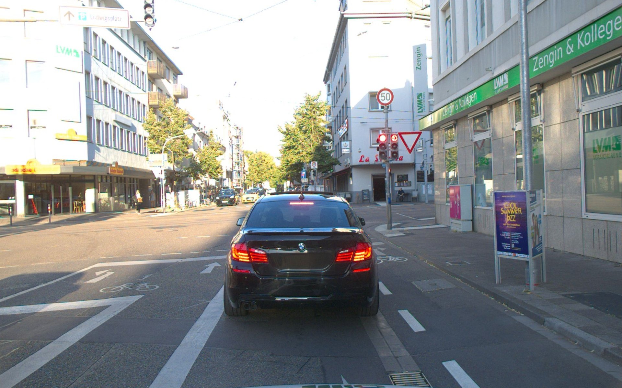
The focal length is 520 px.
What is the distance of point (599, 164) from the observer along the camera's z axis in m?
9.20

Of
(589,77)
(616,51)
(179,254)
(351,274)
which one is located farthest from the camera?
(179,254)

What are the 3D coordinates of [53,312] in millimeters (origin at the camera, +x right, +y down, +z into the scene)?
(-3390, 1495, 6744)

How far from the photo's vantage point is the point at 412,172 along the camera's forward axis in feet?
155

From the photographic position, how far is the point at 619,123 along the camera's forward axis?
943 centimetres

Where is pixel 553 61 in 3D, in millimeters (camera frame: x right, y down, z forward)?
(4297, -2237, 9473)

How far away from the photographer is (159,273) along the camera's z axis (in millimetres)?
9938

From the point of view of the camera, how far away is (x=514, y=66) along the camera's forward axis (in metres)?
11.1

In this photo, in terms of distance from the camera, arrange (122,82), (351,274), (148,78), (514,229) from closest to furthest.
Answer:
(351,274), (514,229), (122,82), (148,78)

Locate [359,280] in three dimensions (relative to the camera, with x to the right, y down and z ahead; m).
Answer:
(0.46, 0.91, 5.57)

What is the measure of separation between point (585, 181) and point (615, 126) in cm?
111

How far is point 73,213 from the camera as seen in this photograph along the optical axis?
36577 mm

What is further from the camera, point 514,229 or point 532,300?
point 514,229

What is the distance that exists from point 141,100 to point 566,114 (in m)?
46.4

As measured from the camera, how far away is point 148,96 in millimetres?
52888

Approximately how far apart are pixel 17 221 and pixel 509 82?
99.8 ft

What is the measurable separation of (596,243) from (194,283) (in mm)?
6951

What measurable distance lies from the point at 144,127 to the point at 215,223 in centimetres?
2423

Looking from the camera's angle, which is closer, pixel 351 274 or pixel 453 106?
pixel 351 274

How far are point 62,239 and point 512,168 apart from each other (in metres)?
14.2

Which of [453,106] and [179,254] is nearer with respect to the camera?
[179,254]

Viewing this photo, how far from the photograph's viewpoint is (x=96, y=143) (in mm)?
38386

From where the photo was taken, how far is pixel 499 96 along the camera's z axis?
485 inches
